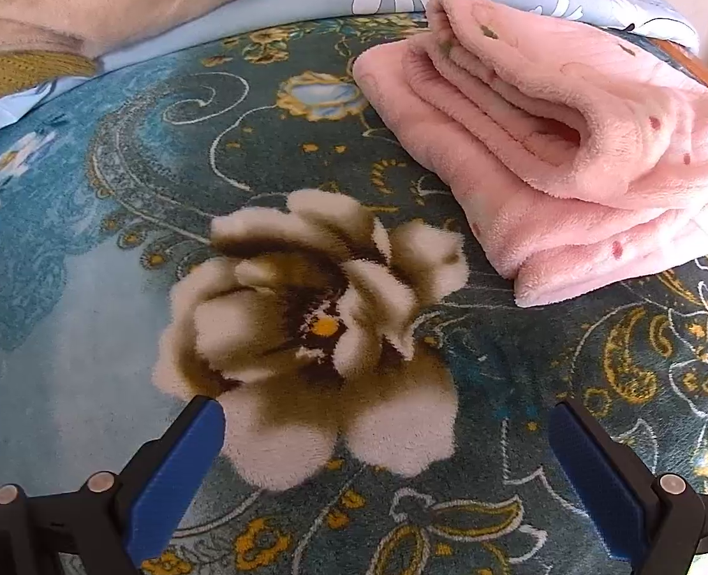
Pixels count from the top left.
[request] Which of these two is further from the camera: the spot at pixel x=397, y=264, the spot at pixel x=287, y=497?
[reply] The spot at pixel x=397, y=264
[request] Is it the spot at pixel x=101, y=456 or the spot at pixel x=452, y=256 that's farther from the camera?
[reply] The spot at pixel x=452, y=256
[request] Looking at this photo, what's the depth of the spot at pixel x=476, y=362?
[reply] 17.3 cm
[request] If you measured straight from the spot at pixel x=452, y=256 to the spot at pixel x=397, y=264 with a ruler, what would you get?
[reply] 3.0 cm
